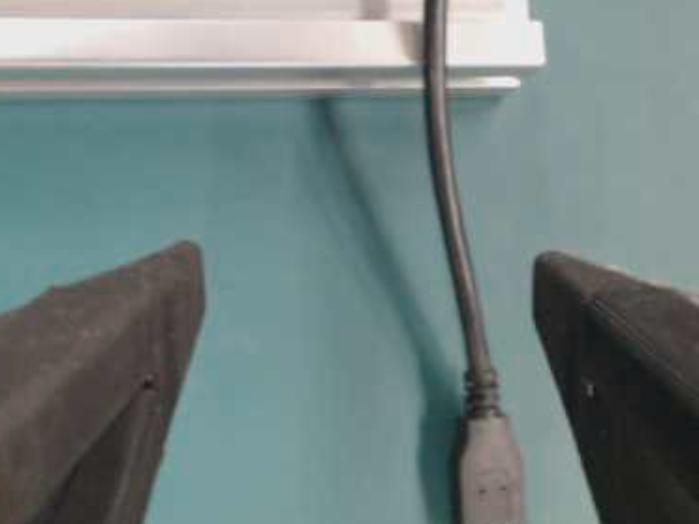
**Question:** Can you tell how far point (273, 4) is from the camera? (Unit: cm)
**Answer:** 27.0

**Question:** Find the distance between the plug at (493, 498) and the camera. (Unit: cm)
**Answer:** 28.2

**Question:** distance camera point (504, 102)
(Unit: cm)
**Answer:** 30.6

**Question:** How far off is point (527, 410) from whoever took this picture? (Unit: cm)
**Answer:** 29.7

**Question:** How far off is the plug at (493, 498) from point (273, 4)? (Unit: cm)
**Answer:** 12.5

**Question:** Could you check which is nearer to the camera, point (562, 96) or point (100, 346)?
**Answer:** point (100, 346)

**Question:** Give me the depth of point (314, 124). (Unit: cm)
**Answer:** 29.5

